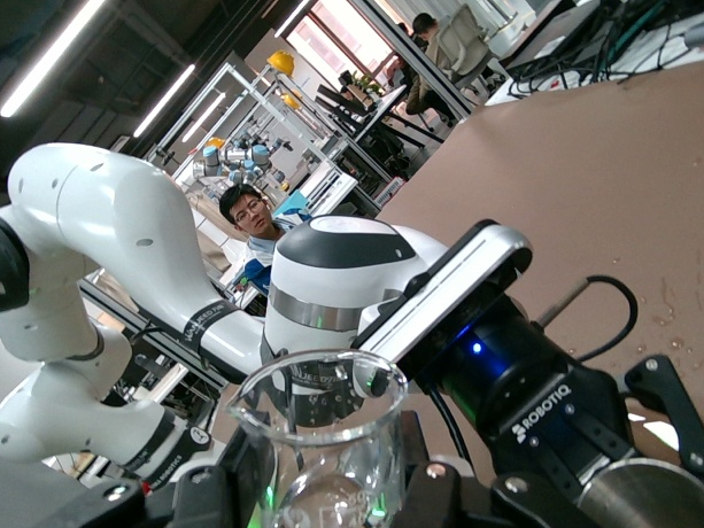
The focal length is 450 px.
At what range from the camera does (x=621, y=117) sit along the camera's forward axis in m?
0.648

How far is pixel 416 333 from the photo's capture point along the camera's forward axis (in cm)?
19.2

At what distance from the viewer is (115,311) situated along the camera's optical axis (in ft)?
4.439

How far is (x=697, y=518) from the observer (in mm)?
143

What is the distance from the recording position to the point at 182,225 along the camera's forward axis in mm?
380

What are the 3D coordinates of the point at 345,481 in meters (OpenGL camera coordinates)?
(-0.002, -0.062, -0.126)

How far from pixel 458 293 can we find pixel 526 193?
60.0 centimetres

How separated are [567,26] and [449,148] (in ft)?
1.314

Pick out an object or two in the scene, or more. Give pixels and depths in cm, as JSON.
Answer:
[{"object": "cup", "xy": [320, 444], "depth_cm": 12.1}]

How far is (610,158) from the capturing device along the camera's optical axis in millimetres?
600

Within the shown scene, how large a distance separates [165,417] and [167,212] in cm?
52.5

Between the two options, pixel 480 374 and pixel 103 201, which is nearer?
pixel 480 374

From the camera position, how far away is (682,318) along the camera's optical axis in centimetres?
35.9

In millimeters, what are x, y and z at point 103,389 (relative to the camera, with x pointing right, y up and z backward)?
(-390, -198, -699)

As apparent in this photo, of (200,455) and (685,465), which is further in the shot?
(200,455)

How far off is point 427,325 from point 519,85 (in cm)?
112.9

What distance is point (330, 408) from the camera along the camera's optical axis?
0.501ft

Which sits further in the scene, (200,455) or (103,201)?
(200,455)
